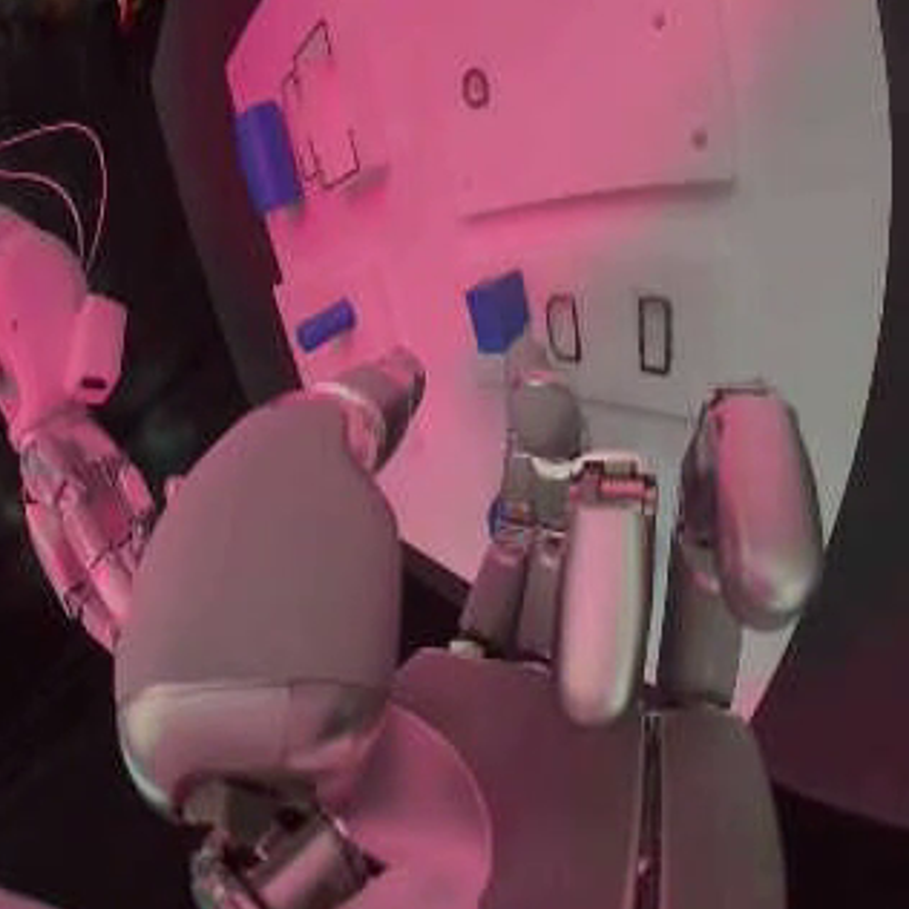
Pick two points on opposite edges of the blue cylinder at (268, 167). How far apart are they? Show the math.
Physical span: about 6.2 cm
Edges: (254, 106), (278, 210)
Span in the image = sqrt((278 - 254)^2 + (210 - 106)^2) = 107 px
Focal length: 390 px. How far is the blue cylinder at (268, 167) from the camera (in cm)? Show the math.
Distance from the camera = focal length * physical span / span in the image = 390 * 6.2 / 107 = 22.6 cm
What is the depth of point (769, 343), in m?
0.098
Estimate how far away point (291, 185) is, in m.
0.235
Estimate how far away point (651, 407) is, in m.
0.139
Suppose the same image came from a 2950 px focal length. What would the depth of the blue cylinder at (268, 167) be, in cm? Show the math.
Distance from the camera = focal length * physical span / span in the image = 2950 * 6.2 / 107 = 170.9 cm
